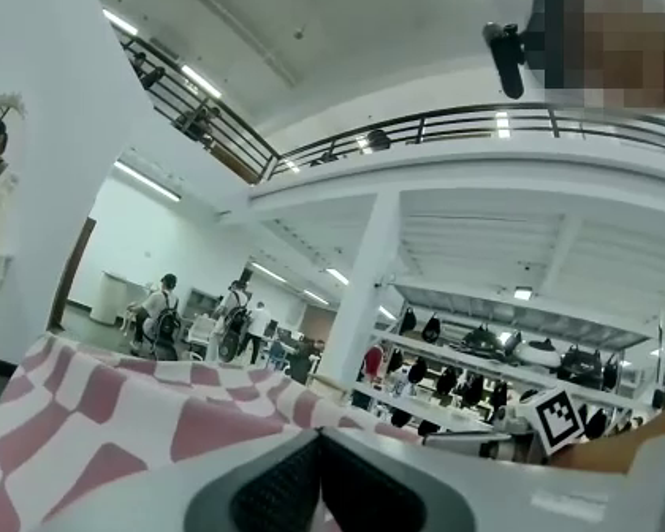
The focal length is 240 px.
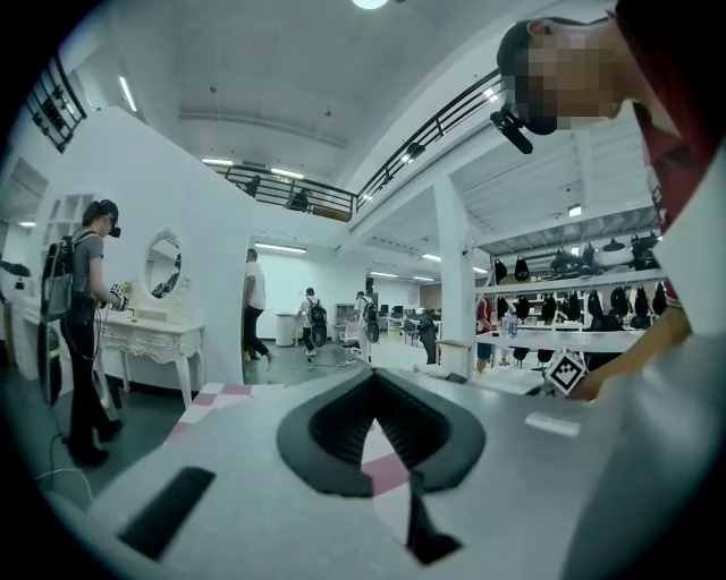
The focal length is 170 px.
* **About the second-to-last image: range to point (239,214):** 3.78m
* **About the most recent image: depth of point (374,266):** 5.48m
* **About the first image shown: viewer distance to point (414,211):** 2.70m
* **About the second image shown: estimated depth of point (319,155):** 4.94m
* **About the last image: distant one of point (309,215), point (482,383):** point (309,215)
